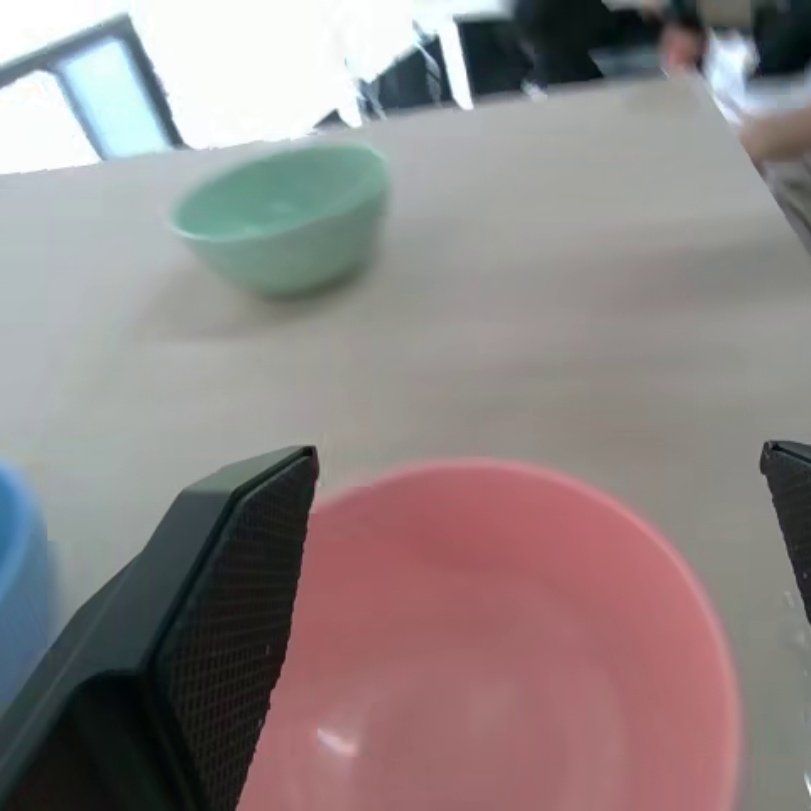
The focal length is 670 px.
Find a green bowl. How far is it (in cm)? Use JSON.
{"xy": [279, 210], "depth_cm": 45.8}
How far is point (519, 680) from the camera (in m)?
0.20
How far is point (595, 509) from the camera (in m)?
0.18
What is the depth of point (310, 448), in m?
0.10
